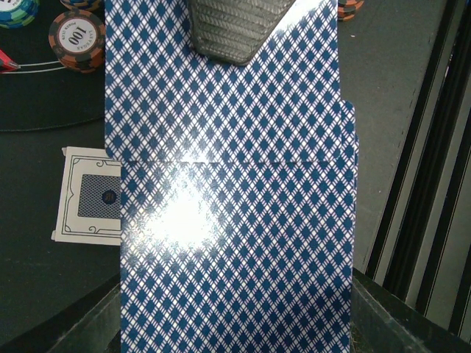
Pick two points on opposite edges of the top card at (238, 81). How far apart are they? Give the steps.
Physical size ≈ 6.0 cm
Edges: (106, 81), (338, 81)
Size in pixels = 338 - 106 = 232 px
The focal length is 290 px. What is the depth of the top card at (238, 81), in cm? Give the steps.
Distance = focal length * physical size / size in pixels = 290 * 6.0 / 232 = 7.5 cm
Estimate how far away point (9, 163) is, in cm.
20.9
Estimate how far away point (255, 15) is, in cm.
6.5
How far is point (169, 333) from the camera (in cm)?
7.4
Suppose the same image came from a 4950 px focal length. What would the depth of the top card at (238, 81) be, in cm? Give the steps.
Distance = focal length * physical size / size in pixels = 4950 * 6.0 / 232 = 128.0 cm
